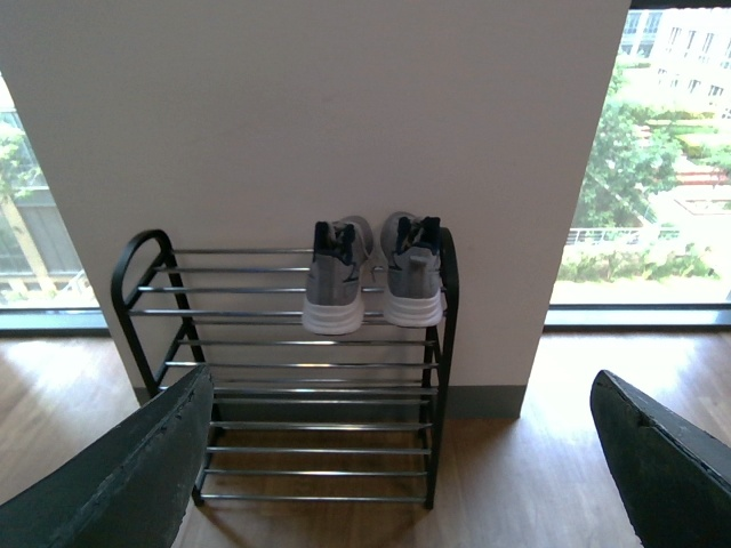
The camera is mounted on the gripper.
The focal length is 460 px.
Camera view: the shoe at (334, 308) left or right of the gripper?
Options: left | right
-> left
Going 800 millimetres along the direction the fingers point: short of the shoe at (334, 308) still?
Options: No | Yes
-> No
